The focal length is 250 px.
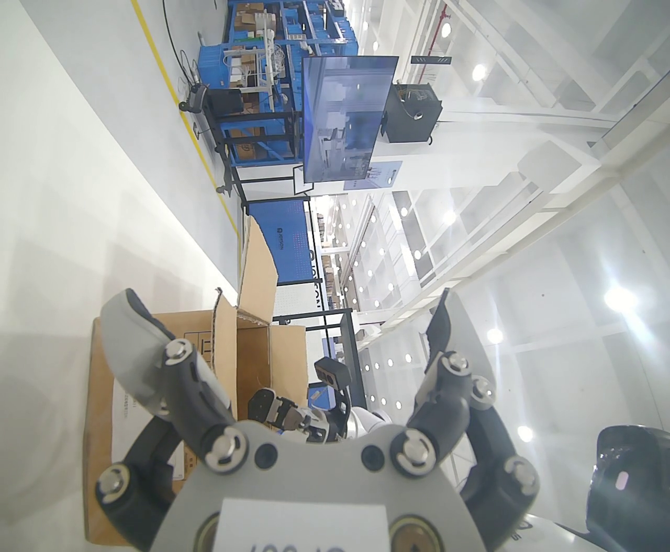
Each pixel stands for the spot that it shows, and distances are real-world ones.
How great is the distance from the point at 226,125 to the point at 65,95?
9.003 ft

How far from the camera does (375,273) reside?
20.725 ft

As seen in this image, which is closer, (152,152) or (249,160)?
(152,152)

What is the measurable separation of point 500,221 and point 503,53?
2.434 meters

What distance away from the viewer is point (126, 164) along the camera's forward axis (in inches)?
13.44

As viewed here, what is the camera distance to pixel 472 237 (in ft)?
14.618

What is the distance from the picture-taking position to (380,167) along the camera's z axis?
333.7 centimetres

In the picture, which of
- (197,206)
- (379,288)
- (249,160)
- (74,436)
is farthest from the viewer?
(379,288)

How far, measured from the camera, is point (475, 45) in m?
3.338

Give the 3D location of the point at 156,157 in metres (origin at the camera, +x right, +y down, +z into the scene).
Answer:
(-1.079, -0.809, 1.597)

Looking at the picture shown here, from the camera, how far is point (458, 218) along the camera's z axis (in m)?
4.609

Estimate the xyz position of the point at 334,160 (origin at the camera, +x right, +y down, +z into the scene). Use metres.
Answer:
(0.166, -1.387, 2.868)

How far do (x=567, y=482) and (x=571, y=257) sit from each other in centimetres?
388.8

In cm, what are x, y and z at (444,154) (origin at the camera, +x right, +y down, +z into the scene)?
(165.1, -167.4, 327.0)

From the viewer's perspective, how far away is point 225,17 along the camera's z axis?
3.375m

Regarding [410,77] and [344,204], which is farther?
[344,204]

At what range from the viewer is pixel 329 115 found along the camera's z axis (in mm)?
2412

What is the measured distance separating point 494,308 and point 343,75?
4.627m

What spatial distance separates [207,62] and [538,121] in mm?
4218

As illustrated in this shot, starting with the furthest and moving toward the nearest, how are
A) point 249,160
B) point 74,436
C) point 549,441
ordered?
point 549,441
point 249,160
point 74,436

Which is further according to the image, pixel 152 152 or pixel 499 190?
pixel 499 190

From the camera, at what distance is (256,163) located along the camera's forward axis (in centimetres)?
311.0

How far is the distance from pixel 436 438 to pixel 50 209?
334mm
